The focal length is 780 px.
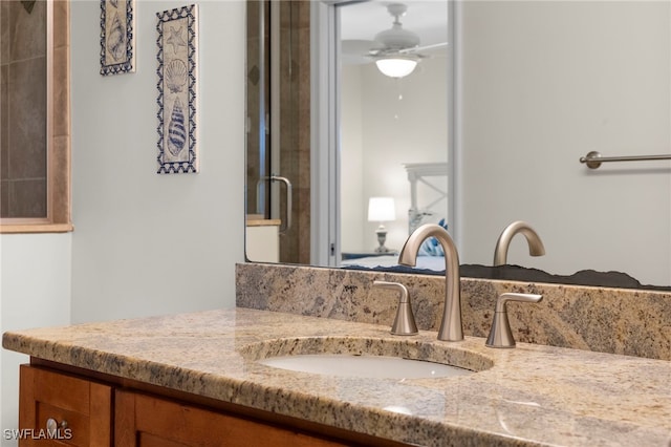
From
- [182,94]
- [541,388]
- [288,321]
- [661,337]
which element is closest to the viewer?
[541,388]

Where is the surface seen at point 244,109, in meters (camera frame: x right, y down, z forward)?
(-0.22, -0.28, 1.91)

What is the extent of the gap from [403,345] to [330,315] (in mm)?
311

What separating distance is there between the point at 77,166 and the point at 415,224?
120 centimetres

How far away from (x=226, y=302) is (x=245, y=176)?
318 mm

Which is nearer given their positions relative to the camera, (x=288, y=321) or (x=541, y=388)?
(x=541, y=388)

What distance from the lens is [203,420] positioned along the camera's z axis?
3.81 feet

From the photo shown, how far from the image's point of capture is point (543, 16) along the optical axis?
1.41 meters

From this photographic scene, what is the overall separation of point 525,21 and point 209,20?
0.87 metres

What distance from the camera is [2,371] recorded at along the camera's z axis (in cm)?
215

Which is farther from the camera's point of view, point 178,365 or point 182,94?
point 182,94

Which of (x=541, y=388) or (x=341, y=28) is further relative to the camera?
(x=341, y=28)

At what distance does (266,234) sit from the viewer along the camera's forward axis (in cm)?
187

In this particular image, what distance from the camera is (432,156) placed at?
1530mm

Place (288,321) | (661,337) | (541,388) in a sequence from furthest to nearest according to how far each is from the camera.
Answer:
(288,321) > (661,337) > (541,388)

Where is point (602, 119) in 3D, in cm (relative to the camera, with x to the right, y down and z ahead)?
(46, -18, 133)

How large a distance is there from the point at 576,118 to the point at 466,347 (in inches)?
17.5

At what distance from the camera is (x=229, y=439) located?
1129 mm

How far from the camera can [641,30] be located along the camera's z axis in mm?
1304

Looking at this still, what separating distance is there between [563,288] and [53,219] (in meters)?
1.57

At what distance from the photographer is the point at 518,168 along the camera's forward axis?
1.42 meters

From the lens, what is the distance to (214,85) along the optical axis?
196 cm

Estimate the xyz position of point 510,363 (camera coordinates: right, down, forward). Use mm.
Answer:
(272, 218, 1209)
